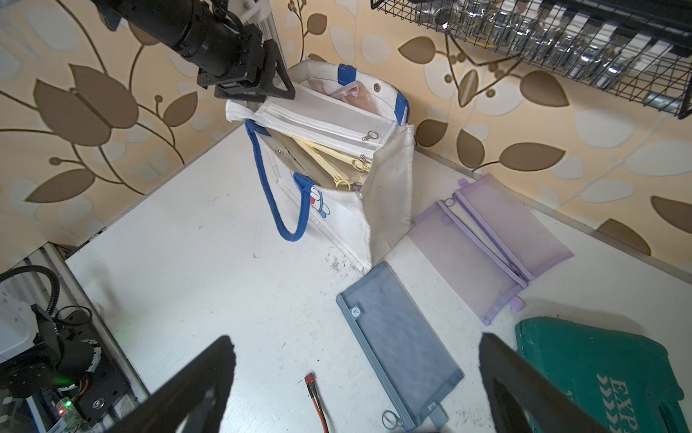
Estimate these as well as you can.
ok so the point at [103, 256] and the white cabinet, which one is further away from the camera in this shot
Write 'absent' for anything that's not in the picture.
absent
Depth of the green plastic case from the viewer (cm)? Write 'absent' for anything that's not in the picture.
34.5 cm
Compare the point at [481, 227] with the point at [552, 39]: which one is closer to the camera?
the point at [552, 39]
